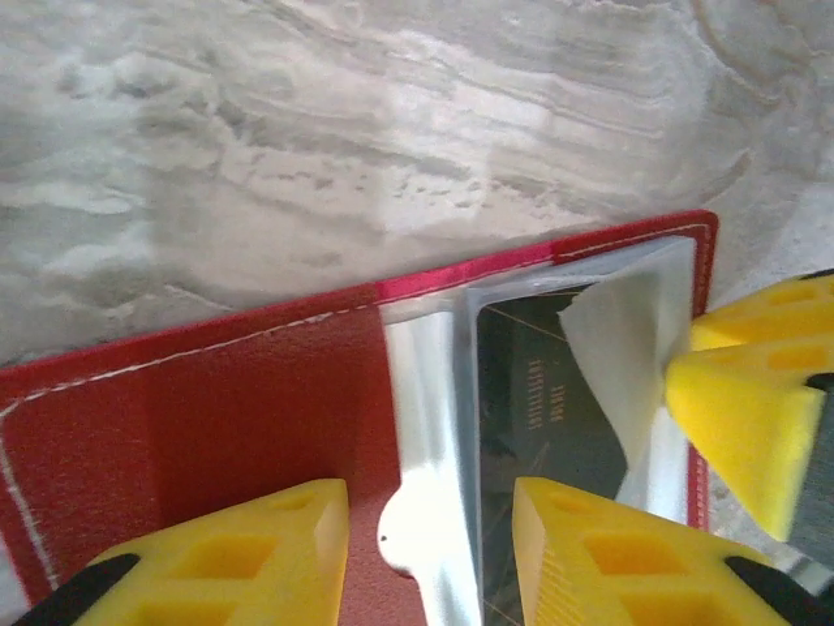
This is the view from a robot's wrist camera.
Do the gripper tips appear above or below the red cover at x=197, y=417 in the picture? below
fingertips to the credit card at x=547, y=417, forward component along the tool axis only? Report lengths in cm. 2.0
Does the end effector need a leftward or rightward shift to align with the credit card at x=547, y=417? right
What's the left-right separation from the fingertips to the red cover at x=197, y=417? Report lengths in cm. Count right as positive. -3.6
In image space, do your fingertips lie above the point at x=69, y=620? yes
